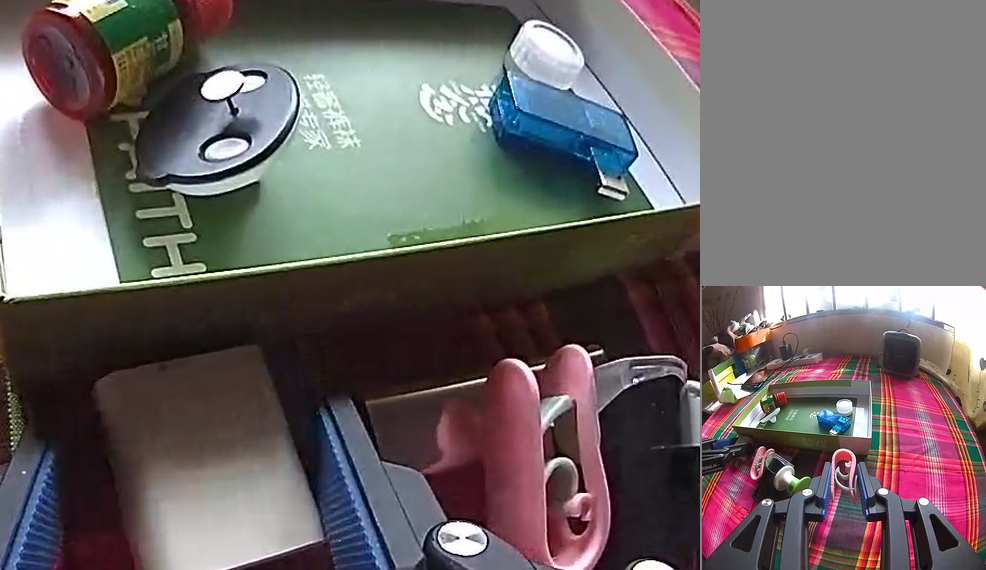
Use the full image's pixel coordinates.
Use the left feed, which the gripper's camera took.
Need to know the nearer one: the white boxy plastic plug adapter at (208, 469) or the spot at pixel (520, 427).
The white boxy plastic plug adapter at (208, 469) is closer to the camera.
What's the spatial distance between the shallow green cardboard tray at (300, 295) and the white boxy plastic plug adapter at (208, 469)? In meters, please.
~0.036 meters
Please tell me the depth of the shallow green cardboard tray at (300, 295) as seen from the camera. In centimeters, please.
Its depth is about 12.3 centimeters.
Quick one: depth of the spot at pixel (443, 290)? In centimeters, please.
Maybe 14.7 centimeters.
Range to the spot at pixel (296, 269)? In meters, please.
It's 0.115 meters away.
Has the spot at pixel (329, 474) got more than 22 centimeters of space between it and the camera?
nope
